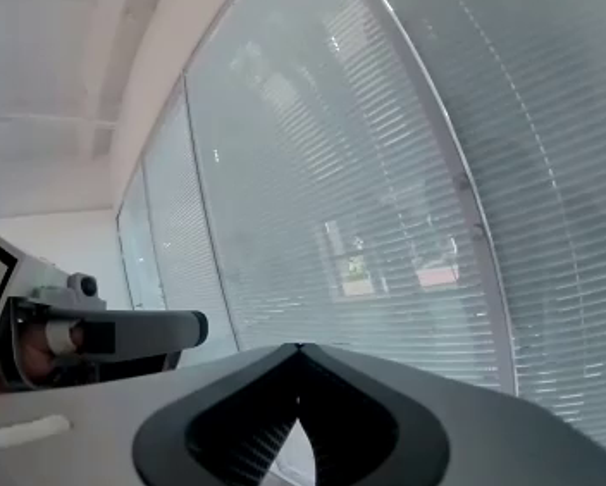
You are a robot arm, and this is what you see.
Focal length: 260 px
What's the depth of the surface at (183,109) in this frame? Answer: 129.1 cm
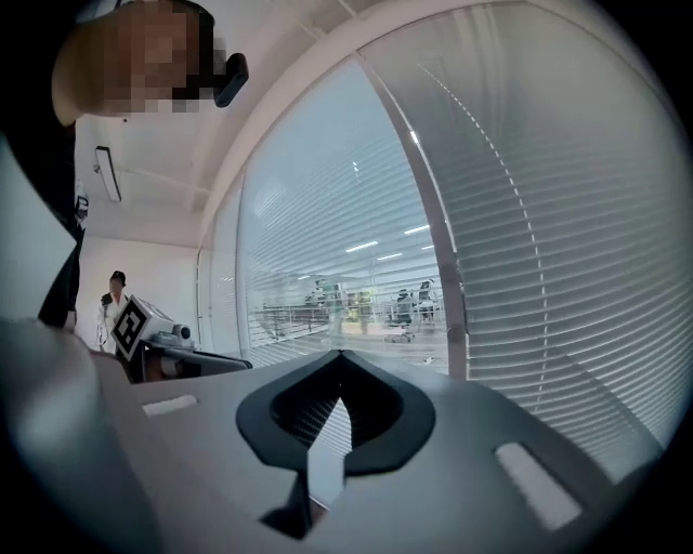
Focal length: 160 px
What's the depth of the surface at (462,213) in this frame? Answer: 27.3 cm
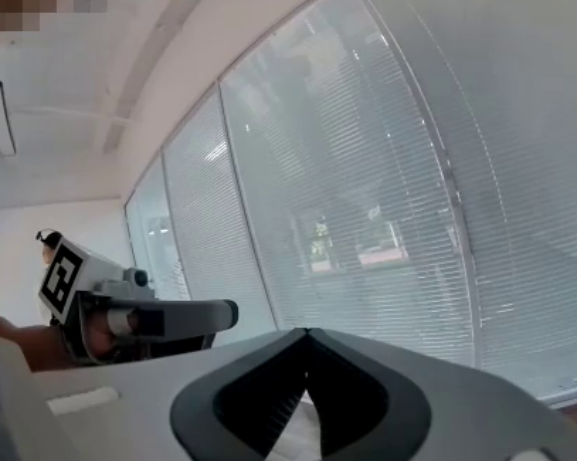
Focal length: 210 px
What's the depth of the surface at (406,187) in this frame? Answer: 76.0 cm
